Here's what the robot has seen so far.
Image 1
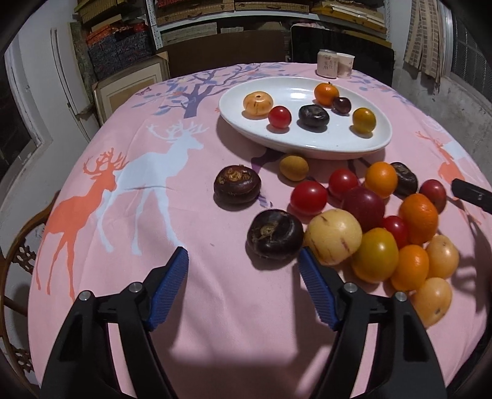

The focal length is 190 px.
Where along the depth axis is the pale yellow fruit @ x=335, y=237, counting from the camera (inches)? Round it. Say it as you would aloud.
four inches
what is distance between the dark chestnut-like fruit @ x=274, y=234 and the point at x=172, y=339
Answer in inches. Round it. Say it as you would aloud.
four inches
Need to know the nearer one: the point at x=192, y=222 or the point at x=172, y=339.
the point at x=172, y=339
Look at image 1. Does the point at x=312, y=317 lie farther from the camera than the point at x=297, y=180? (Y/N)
N
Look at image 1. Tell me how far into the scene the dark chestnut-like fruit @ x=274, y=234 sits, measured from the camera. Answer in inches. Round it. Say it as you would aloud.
five inches
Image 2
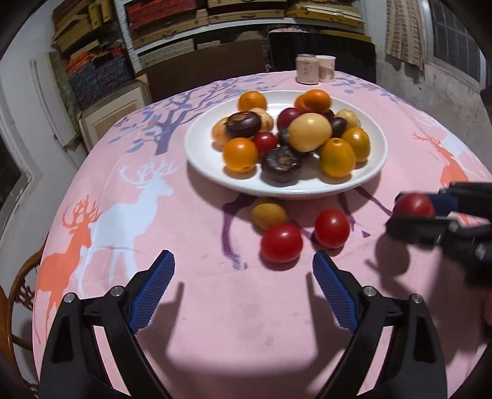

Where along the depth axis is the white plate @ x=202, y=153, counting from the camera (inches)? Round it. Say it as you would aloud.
nine inches
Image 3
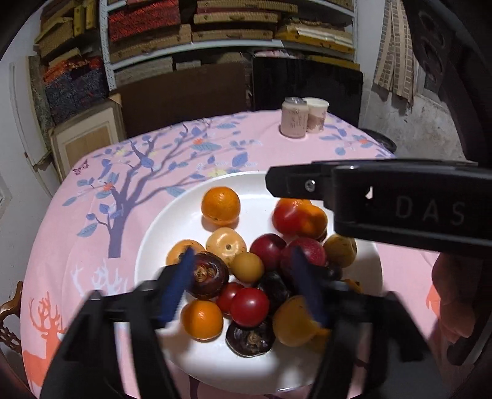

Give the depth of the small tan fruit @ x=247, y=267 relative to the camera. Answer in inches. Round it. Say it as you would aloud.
six inches
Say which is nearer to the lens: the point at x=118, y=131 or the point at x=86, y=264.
the point at x=86, y=264
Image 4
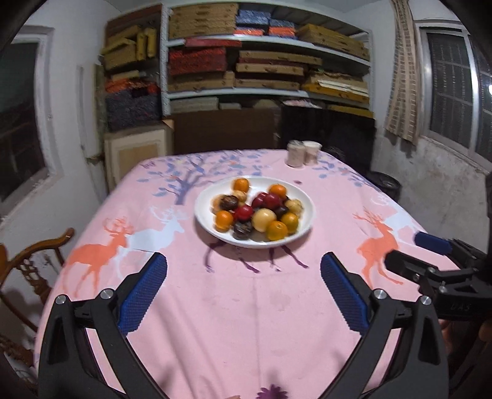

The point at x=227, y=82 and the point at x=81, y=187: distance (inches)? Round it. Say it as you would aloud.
fifty-six inches
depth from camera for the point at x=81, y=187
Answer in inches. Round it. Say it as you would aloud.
forty-three inches
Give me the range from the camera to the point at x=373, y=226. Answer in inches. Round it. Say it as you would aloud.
fifteen inches
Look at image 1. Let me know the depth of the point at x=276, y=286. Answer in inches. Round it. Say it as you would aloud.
five inches
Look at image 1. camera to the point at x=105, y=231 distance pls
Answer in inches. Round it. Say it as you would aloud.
six inches
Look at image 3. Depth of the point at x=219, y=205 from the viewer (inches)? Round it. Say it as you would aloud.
eight inches
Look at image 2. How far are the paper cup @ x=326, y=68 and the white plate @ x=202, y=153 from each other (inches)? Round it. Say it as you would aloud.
nineteen inches
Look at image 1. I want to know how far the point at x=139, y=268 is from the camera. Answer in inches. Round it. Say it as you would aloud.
five inches
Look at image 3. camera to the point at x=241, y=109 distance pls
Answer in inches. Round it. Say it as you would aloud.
forty-seven inches
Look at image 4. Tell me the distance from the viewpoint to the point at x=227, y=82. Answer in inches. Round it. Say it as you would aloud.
forty-nine inches
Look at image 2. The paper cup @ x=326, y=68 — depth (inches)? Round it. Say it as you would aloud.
sixteen inches
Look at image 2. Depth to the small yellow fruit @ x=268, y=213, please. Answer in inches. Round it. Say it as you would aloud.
six inches
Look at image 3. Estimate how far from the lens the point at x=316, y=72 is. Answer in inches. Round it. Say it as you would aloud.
forty-one inches
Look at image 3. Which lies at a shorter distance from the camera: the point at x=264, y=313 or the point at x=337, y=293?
the point at x=337, y=293
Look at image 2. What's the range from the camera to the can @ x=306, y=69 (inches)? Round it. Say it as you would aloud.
sixteen inches
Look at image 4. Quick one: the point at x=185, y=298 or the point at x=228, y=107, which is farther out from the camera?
the point at x=228, y=107
